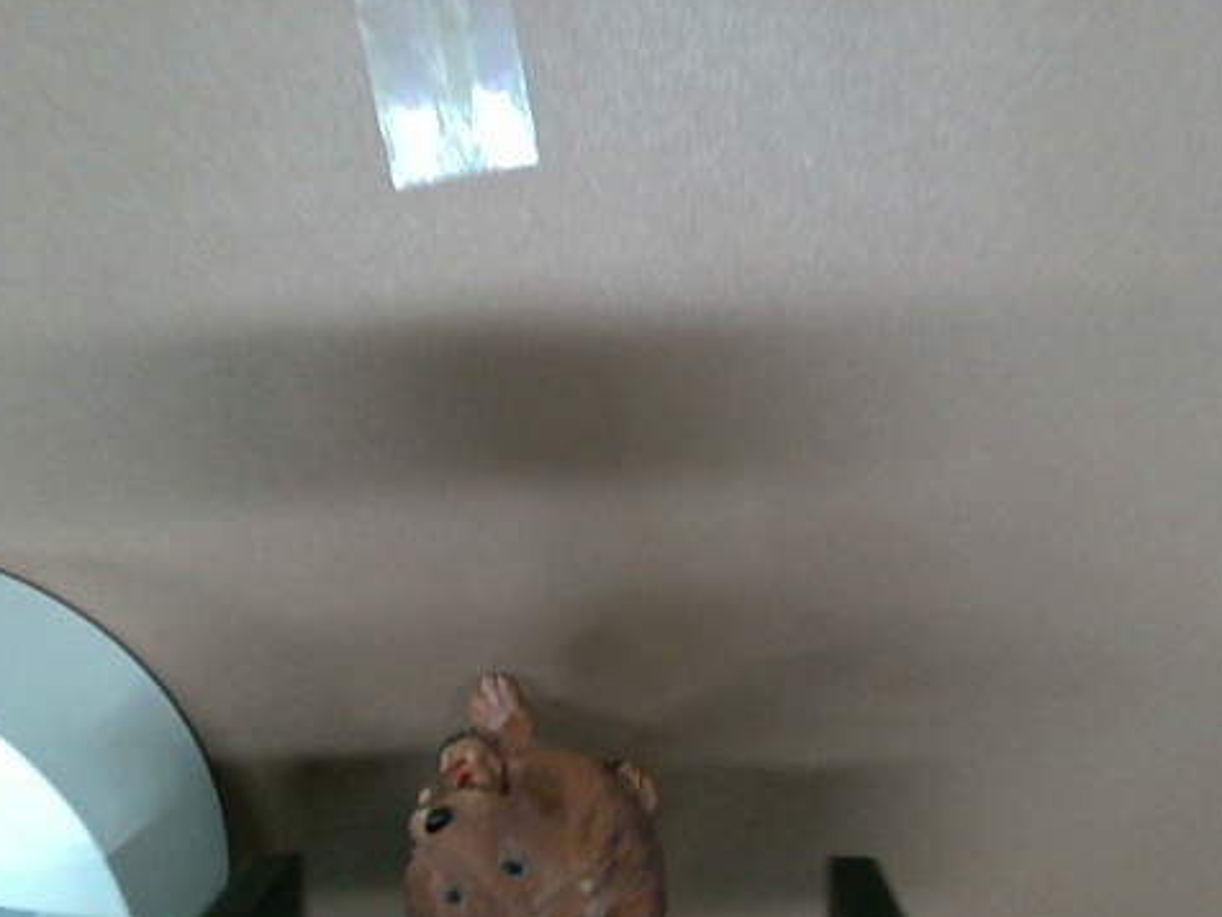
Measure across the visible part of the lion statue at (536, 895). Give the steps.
True size ~ 3.3 cm
Edges: (406, 895), (666, 895)
Size in pixels = 666 - 406 = 260 px
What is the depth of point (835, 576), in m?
0.178
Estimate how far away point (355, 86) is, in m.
0.154
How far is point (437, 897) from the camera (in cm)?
11.4
